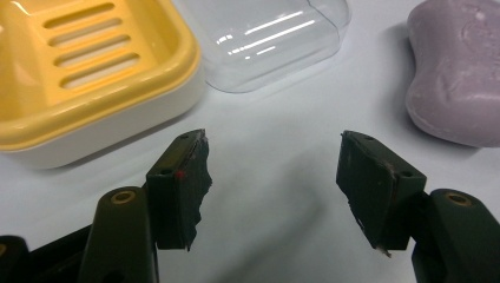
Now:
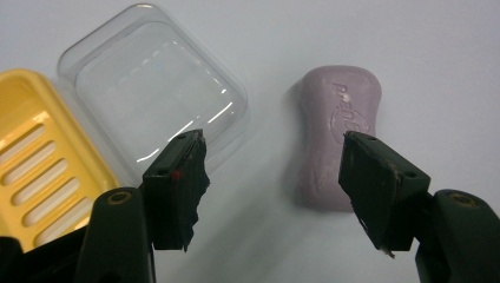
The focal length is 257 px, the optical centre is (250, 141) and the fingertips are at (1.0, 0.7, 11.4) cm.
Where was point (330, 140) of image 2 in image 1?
[463, 50]
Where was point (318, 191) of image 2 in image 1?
[449, 98]
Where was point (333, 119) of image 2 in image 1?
[465, 31]
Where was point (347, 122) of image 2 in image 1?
[483, 36]
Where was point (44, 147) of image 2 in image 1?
[108, 21]
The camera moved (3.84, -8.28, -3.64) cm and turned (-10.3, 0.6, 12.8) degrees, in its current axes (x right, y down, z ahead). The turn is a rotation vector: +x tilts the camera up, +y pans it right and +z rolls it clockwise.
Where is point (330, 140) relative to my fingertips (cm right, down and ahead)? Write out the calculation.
In image 1: (463, 50)
Lens distortion: small
With the camera's turn undone = (463, 50) rotated by (10.3, -0.6, -12.8) degrees = (447, -56)
Parallax in y = -56 − 140 = -196 px
Pixels from centre = -56 − 141 = -197 px
Depth = (focal length × move down − pixels from centre × move ahead) ÷ parallax = (257 × (-8.28) − (-197) × (-3.64)) ÷ (-196) = (-2127.96 − 717.08) ÷ (-196) = -2845.04 ÷ (-196) = 14.5 cm
Right of the camera = (x − centre x) × depth ÷ focal length = (330 − 250) × 14.5 ÷ 257 = 4.5 cm
Down from the camera = (y − centre y) × depth ÷ focal length = (140 − 141) × 14.5 ÷ 257 = -0.1 cm
Offset = (right, down, depth) − fingertips = (4.5, -0.1, 14.5) − (1.0, 0.7, 11.4) = (3.5, -0.8, 3.1) cm
Would the fingertips close on that exact spot? no
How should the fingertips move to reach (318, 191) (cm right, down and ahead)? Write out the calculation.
In image 1: (449, 98)
Lens distortion: small
With the camera's turn undone = (449, 98) rotated by (10.3, -0.6, -12.8) degrees = (437, 3)
Parallax in y = 3 − 191 = -188 px
Pixels from centre = 3 − 141 = -138 px
Depth = (focal length × move down − pixels from centre × move ahead) ÷ parallax = (257 × (-8.28) − (-138) × (-3.64)) ÷ (-188) = (-2127.96 − 502.32) ÷ (-188) = -2630.28 ÷ (-188) = 14.0 cm
Right of the camera = (x − centre x) × depth ÷ focal length = (318 − 250) × 14.0 ÷ 257 = 3.7 cm
Down from the camera = (y − centre y) × depth ÷ focal length = (191 − 141) × 14.0 ÷ 257 = 2.7 cm
Offset = (right, down, depth) − fingertips = (3.7, 2.7, 14.0) − (1.0, 0.7, 11.4) = (2.7, 2.0, 2.6) cm
Would the fingertips close on that exact spot? no
